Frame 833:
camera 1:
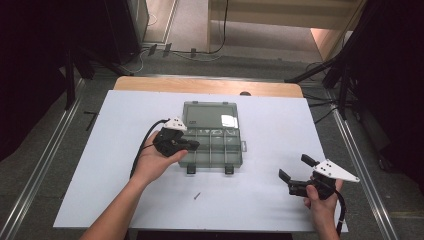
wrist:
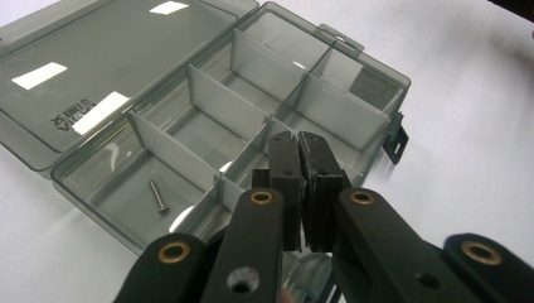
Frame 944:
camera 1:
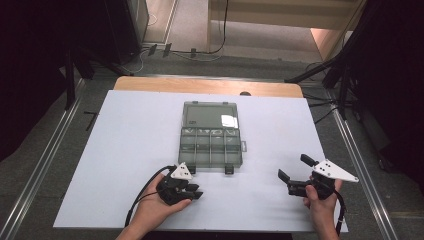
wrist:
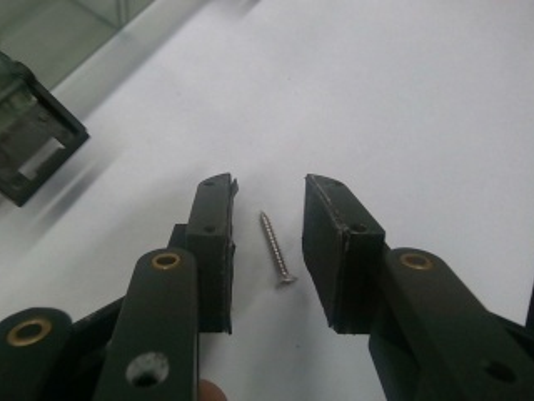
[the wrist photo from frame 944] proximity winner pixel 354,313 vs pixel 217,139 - pixel 354,313
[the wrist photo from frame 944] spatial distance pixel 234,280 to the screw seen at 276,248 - 0.7 inches
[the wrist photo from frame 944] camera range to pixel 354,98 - 6.0 inches
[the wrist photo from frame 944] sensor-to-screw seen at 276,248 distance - 4.6 inches
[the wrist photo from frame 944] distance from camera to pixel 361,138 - 5.7 inches
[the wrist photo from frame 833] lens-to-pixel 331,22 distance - 11.6 inches
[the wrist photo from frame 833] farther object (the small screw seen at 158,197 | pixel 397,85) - pixel 397,85
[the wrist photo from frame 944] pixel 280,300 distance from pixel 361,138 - 2.8 inches
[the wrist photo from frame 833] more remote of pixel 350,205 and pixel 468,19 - pixel 468,19
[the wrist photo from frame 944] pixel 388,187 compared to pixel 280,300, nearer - pixel 280,300
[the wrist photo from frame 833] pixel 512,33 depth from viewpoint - 13.4 inches
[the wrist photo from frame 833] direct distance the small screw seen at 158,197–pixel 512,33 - 17.6 inches
